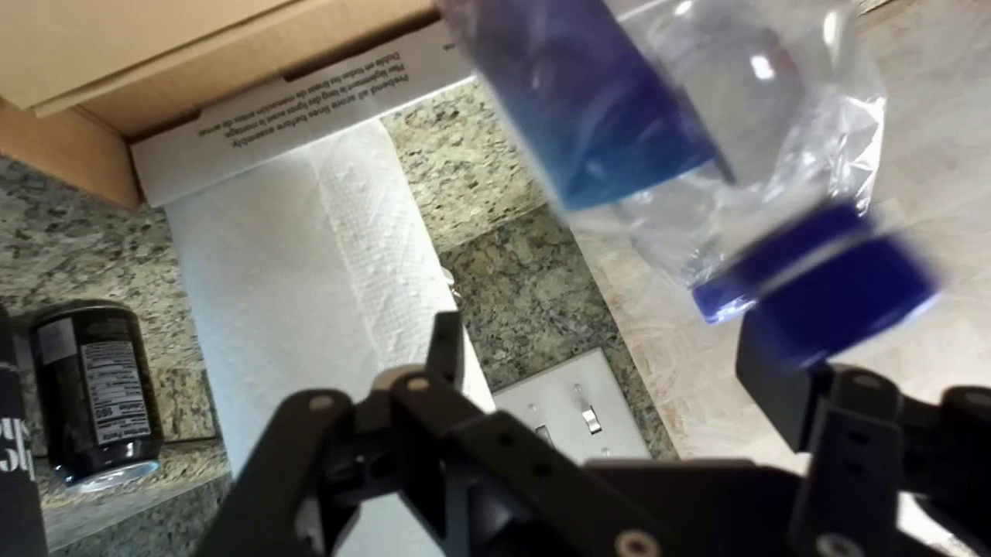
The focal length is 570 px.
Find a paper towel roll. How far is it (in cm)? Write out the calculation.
Position in the image: (303, 240)
Opposite edges: (199, 338), (432, 247)
Size in the image = √((432 - 199)² + (338 - 247)²) = 250 px
Actual size ≈ 12.2 cm
Distance = focal length × actual size / size in the image = 570 × 12.2 / 250 = 27.8 cm
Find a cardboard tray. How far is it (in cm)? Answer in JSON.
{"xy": [182, 171], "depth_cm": 26.3}
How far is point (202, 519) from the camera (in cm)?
58.7
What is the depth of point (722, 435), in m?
0.439
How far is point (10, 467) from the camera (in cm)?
31.6
